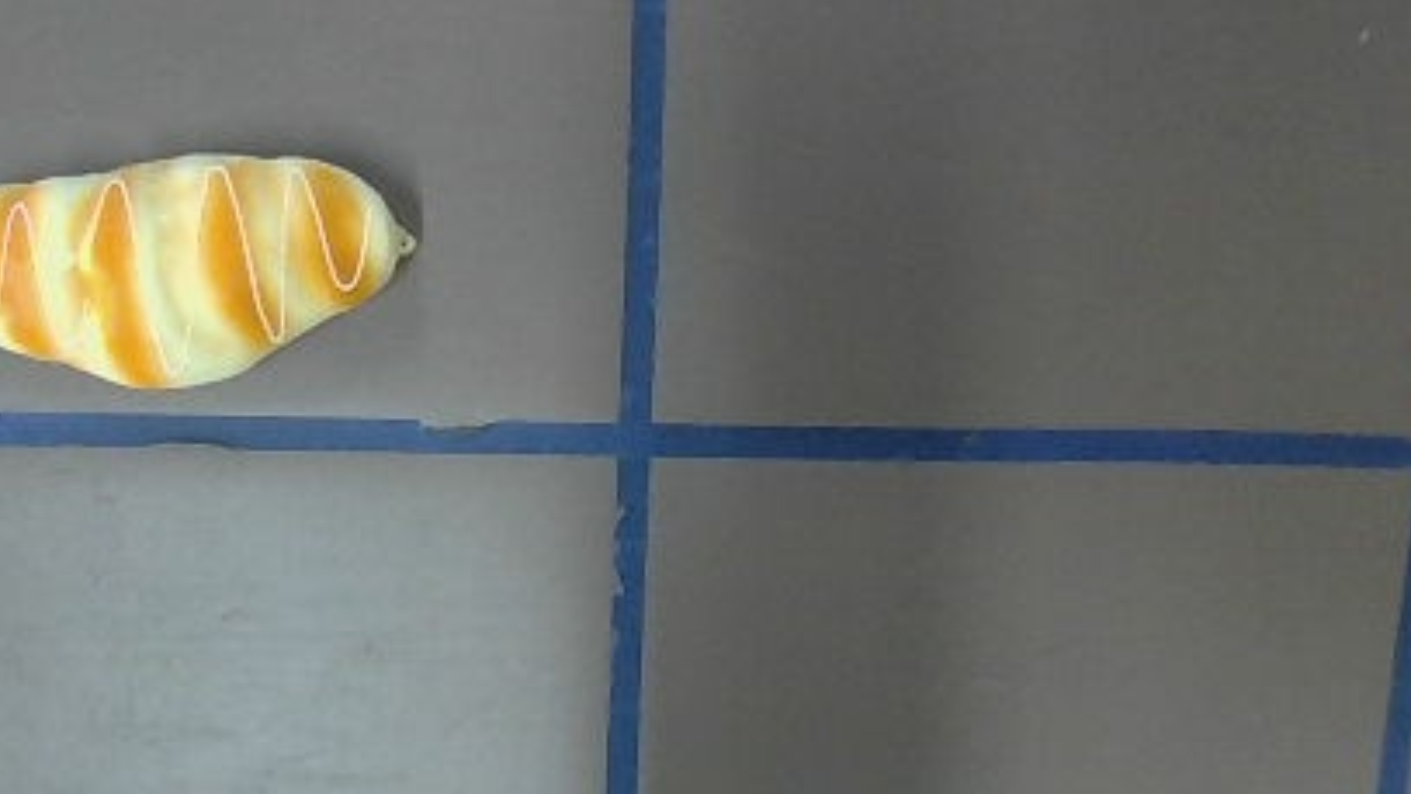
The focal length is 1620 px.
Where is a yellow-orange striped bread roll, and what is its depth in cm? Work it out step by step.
Position in the image: (150, 275)
Opposite edges: (149, 165), (184, 385)
Size in the image = sqrt((184 - 149)^2 + (385 - 165)^2) = 223 px
True size ≈ 5.9 cm
Depth = focal length * true size / size in the image = 1620 * 5.9 / 223 = 42.9 cm
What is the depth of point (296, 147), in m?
0.464
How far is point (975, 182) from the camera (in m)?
0.467
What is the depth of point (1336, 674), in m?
0.497
